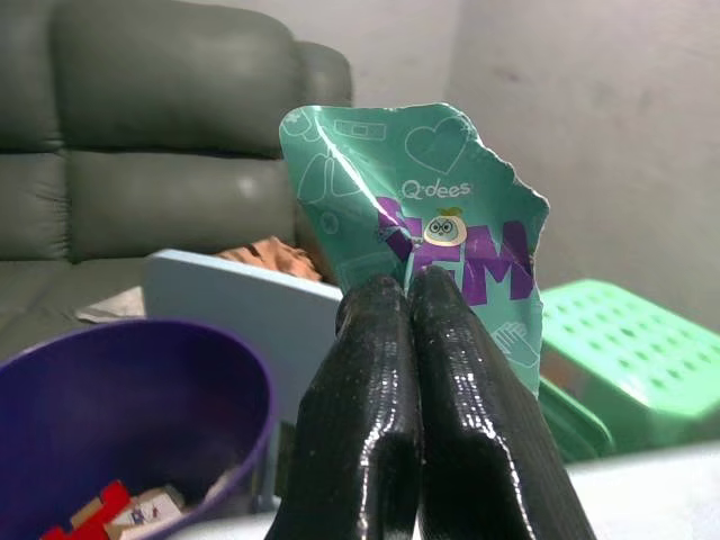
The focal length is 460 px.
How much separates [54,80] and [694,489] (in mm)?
1220

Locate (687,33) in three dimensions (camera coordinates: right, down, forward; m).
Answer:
(0.555, -0.394, 0.771)

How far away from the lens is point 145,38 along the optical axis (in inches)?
39.00

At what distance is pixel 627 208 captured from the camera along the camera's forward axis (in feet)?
2.792

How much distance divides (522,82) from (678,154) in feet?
1.459

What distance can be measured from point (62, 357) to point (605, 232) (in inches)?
35.85

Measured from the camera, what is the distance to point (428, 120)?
12.9cm

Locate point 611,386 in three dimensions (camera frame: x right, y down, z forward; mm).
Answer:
(292, 140, 527)

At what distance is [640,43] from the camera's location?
83.2 centimetres

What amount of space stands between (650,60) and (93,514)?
3.611 ft

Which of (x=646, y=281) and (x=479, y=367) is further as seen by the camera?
(x=646, y=281)

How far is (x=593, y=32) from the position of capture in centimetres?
91.6

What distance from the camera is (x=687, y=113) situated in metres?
0.769

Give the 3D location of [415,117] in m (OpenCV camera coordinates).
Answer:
(0.016, -0.042, 0.129)

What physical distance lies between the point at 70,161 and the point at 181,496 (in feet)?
2.643

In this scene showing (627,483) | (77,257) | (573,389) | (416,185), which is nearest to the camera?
(416,185)

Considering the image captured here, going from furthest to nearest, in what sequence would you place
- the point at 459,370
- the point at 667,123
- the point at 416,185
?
the point at 667,123 → the point at 416,185 → the point at 459,370

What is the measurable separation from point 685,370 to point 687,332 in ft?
0.357

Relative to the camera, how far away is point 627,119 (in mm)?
851

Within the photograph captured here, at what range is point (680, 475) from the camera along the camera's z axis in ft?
0.704

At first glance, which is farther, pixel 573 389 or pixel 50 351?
pixel 573 389

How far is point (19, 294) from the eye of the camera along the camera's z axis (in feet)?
2.802

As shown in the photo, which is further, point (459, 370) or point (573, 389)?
point (573, 389)
